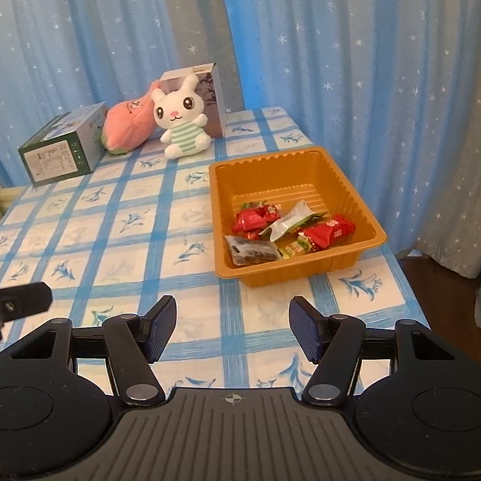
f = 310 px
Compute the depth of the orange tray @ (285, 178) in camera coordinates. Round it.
I'd estimate 56 cm.

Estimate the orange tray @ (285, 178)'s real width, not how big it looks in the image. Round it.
About 21 cm across.

